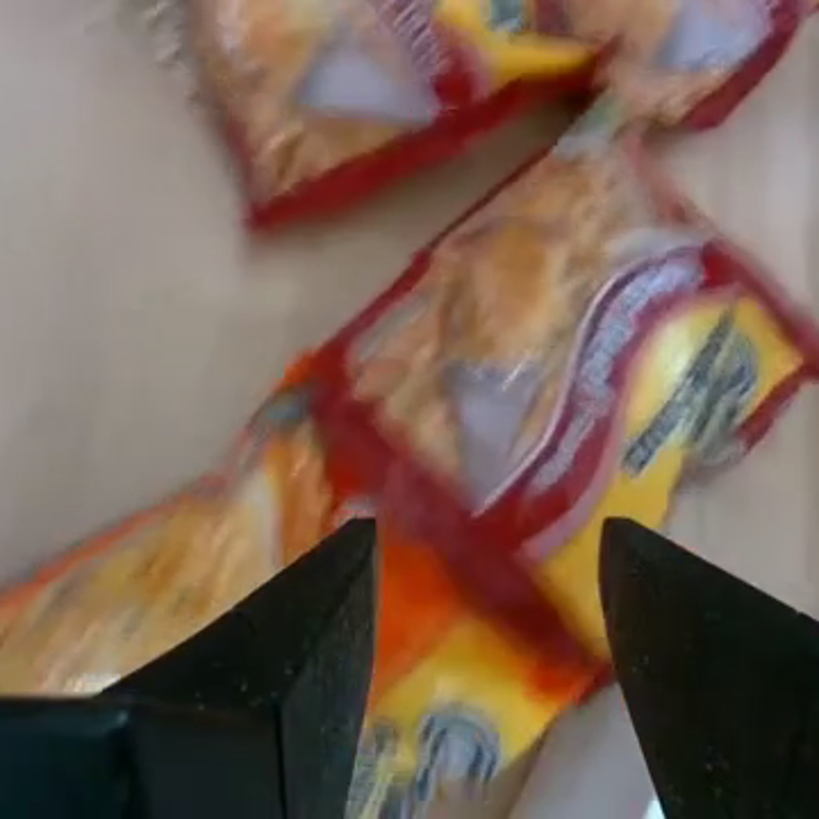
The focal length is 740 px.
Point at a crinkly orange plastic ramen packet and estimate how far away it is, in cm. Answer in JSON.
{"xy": [581, 356], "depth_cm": 18.4}
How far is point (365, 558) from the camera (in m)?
0.090
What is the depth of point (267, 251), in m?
0.212
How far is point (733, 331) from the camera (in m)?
0.212
